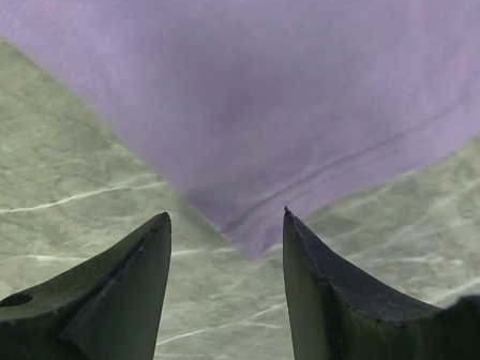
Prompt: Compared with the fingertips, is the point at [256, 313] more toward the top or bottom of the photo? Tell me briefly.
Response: The point at [256, 313] is closer to the bottom edge than the fingertips.

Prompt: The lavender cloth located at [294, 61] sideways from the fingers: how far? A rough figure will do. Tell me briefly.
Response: Looks like 0.02 meters right.

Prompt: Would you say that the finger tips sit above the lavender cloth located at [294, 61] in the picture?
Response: No.

